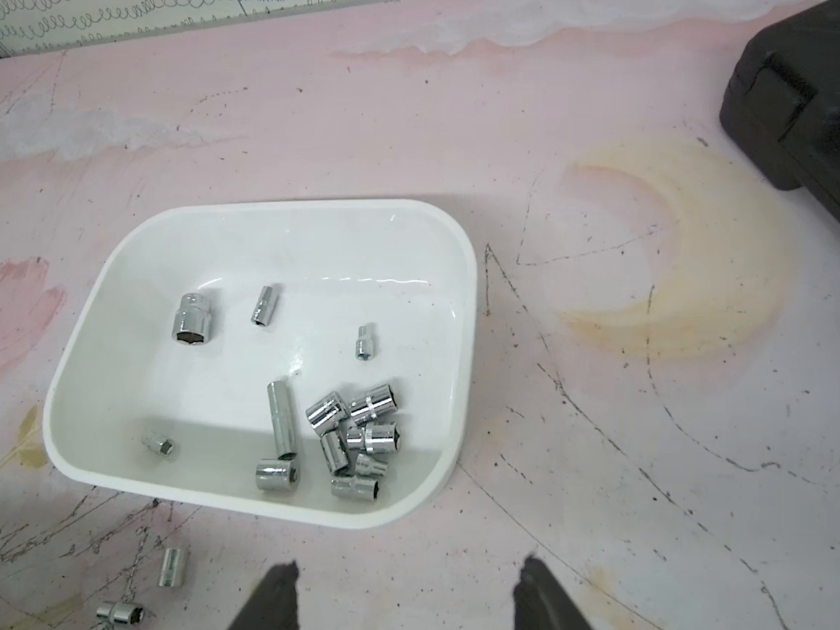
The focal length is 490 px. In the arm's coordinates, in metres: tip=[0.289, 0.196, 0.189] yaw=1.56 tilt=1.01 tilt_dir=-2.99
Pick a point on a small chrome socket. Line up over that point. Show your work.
Small chrome socket: pixel (196, 308)
Going straight down, the gripper lands at: (485, 608)
Offset right in the picture ≈ -0.188 m
Offset up in the picture ≈ 0.170 m
Picture right, in the arm's axes = (cos(yaw), sin(yaw)) = (cos(1.56), sin(1.56)) = (0.011, 1.000)
Picture up, in the arm's axes = (-sin(yaw), cos(yaw)) = (-1.000, 0.011)
Move = offset right × picture right + offset up × picture up = -0.188 × (0.011, 1.000) + 0.170 × (-1.000, 0.011) = (-0.172, -0.186) m
Target = tip + move = (0.289, 0.196) + (-0.172, -0.186) = (0.117, 0.010) m
Length of the move = √((-0.172)² + (-0.186)²) = 0.253 m
Lined up before moving (within 0.02 m)? 0.253 ≥ 0.02, so no
